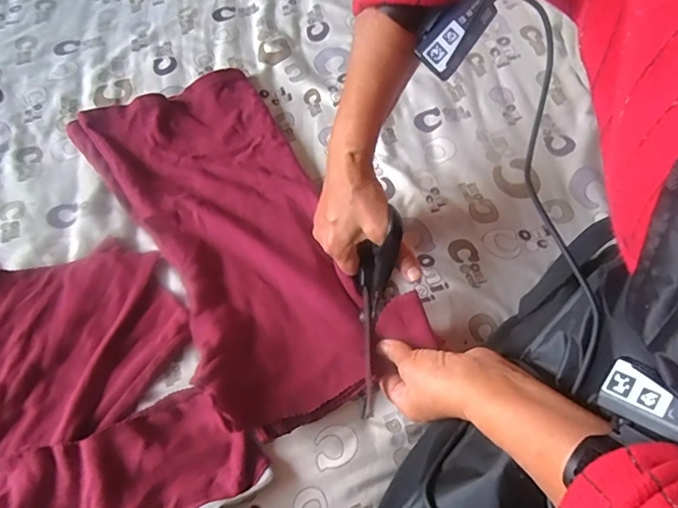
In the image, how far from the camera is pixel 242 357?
18.81 inches

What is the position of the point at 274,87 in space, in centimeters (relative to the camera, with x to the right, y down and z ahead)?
(-8.7, -22.7, 70.4)

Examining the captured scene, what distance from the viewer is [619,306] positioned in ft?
1.171

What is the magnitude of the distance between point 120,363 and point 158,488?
0.125 meters

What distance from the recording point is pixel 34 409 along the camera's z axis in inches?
18.78

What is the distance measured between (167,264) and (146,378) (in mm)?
132

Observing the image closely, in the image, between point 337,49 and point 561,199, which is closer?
point 561,199

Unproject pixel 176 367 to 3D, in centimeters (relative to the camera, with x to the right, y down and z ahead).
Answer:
(-15.9, 11.1, 50.7)

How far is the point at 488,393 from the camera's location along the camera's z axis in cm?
37.2

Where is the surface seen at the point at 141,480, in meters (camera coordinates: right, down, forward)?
(-0.168, 0.193, 0.442)

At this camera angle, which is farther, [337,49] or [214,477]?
[337,49]

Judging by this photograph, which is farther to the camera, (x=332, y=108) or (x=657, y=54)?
(x=332, y=108)

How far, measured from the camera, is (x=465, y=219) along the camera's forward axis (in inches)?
22.98

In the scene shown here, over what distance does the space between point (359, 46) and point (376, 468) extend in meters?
0.374

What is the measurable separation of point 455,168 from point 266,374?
0.331m

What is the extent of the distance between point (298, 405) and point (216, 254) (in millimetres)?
193

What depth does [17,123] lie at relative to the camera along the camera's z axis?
680mm

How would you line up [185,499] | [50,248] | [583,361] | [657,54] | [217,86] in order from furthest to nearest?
[217,86] → [50,248] → [185,499] → [583,361] → [657,54]

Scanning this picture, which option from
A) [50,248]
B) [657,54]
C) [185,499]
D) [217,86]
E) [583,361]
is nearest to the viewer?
[657,54]

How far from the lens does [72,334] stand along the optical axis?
0.519m

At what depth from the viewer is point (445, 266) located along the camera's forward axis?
556 mm

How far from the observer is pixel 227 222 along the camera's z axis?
0.590 m

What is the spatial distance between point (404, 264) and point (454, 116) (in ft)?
0.848
